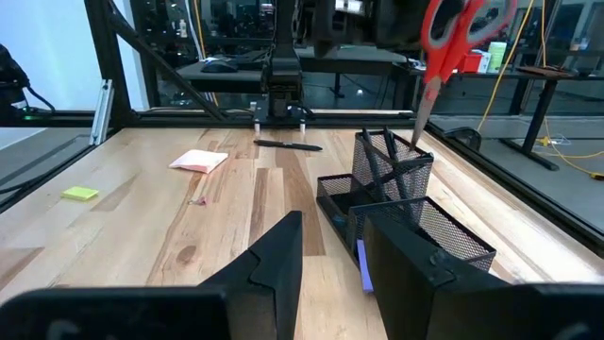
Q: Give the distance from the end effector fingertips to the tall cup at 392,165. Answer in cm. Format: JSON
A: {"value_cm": 26.2}
